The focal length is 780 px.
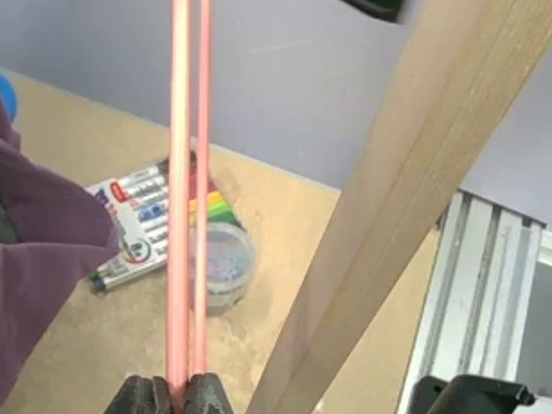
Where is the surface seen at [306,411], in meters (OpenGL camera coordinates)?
(0.009, -0.063, -0.237)

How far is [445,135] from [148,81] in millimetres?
681

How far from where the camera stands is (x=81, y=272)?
0.317 meters

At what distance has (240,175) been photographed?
739 mm

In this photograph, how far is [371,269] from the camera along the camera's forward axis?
0.167 meters

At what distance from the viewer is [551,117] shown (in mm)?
675

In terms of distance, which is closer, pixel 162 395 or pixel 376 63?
pixel 162 395

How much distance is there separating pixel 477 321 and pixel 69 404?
1.175ft

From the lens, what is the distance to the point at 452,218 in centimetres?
75.3

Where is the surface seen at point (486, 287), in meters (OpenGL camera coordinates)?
(0.189, -0.074, -0.712)

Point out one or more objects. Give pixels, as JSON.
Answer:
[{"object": "pink wire", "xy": [178, 92]}]

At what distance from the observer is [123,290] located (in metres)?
0.648

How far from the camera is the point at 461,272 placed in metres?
0.718

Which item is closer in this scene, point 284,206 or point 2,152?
point 2,152

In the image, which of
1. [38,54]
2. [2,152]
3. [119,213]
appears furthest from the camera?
[38,54]

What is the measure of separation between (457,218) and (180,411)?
65.9 cm

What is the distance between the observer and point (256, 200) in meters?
0.726

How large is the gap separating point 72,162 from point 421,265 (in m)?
0.337
